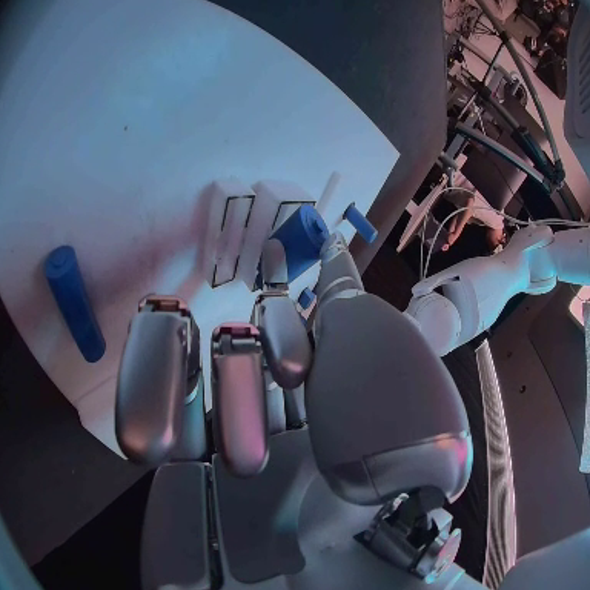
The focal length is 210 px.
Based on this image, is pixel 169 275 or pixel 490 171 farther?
pixel 490 171

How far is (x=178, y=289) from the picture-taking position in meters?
0.124

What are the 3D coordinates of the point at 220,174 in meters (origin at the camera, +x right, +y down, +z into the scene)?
(-0.040, -0.050, 0.099)

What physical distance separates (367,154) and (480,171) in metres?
1.405

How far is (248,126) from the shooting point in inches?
3.61

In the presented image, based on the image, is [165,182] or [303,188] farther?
[303,188]

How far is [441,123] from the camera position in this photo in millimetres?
314

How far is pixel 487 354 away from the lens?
2011 mm

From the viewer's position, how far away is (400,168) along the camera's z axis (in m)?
0.311

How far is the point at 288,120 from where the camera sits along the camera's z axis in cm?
10.5

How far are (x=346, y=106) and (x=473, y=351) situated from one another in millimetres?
3451

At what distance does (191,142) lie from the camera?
77mm

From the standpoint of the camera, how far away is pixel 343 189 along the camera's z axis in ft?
0.662

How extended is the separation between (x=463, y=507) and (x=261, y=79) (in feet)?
5.824

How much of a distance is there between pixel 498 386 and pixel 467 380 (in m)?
0.457

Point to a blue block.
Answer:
[303,228]

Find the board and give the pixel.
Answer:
[123, 139]

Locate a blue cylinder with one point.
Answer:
[69,301]

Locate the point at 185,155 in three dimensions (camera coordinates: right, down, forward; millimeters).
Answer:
(-50, -49, 78)

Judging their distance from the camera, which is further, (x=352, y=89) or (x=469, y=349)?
(x=469, y=349)
